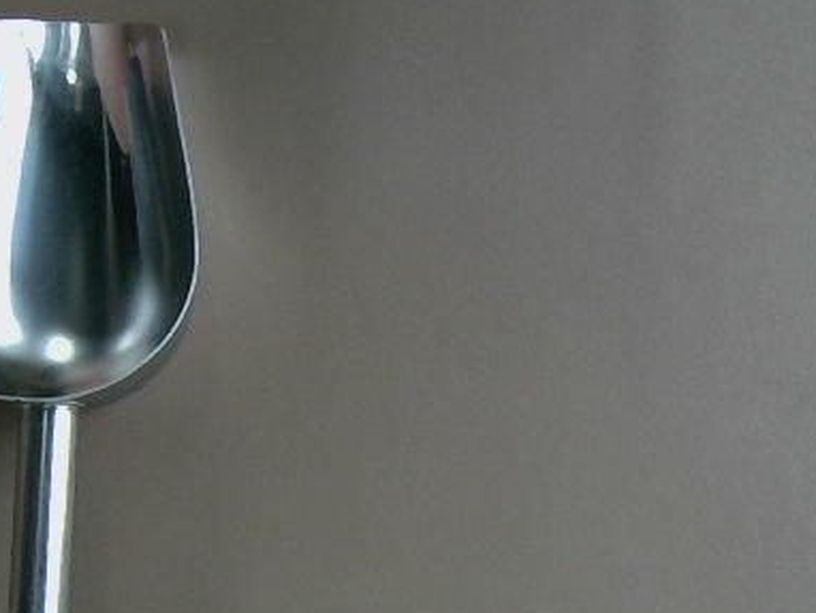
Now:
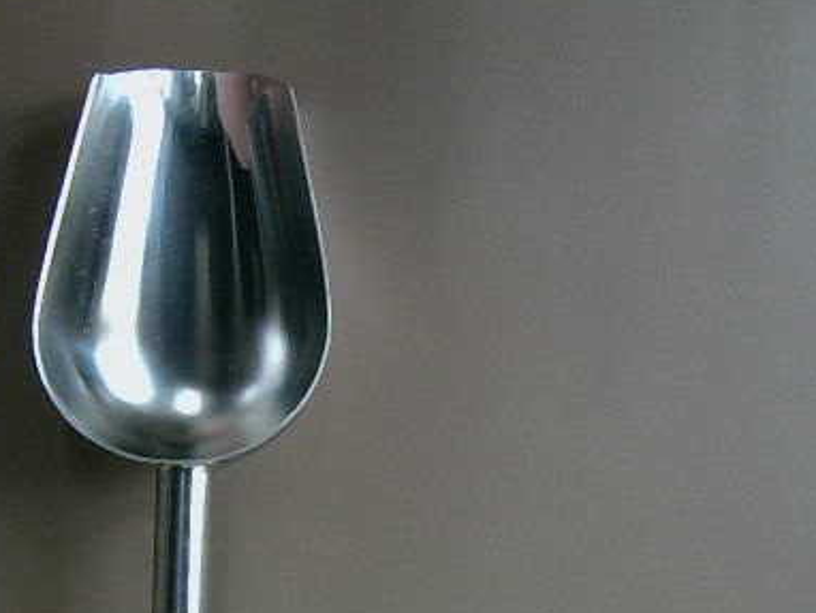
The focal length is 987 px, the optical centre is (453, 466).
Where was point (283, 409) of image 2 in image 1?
[150, 348]
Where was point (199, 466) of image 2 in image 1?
[62, 406]
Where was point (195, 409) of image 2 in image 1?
[66, 356]
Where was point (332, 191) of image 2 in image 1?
[215, 139]
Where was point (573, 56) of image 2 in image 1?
[460, 2]
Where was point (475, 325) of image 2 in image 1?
[364, 274]
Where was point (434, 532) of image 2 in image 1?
[325, 488]
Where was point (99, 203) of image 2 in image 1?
out of view
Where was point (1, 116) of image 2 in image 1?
out of view
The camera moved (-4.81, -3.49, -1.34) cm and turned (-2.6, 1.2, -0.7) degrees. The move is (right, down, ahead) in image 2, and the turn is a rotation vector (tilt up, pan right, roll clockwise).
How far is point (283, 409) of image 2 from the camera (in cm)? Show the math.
Match in image 1: (150, 348)
Lens distortion: small
Corrected for the turn = (150, 348) rotated by (2.6, -1.2, 0.7) degrees = (127, 297)
Parallax in x = 127 - 283 = -156 px
Pixels from centre = 127 - 453 = -326 px
Depth = (focal length · move right - pixels from centre · move ahead) / parallax = (987 · (-4.81) - (-326) · (-1.34)) / (-156) = (-4747.47 - 436.84) / (-156) = -5184.31 / (-156) = 33.2 cm
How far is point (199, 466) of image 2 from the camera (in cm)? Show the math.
Match in image 1: (62, 406)
Lens distortion: small
Corrected for the turn = (62, 406) rotated by (2.6, -1.2, 0.7) degrees = (37, 355)
Parallax in x = 37 - 199 = -162 px
Pixels from centre = 37 - 453 = -416 px
Depth = (focal length · move right - pixels from centre · move ahead) / parallax = (987 · (-4.81) - (-416) · (-1.34)) / (-162) = (-4747.47 - 557.44) / (-162) = -5304.91 / (-162) = 32.7 cm
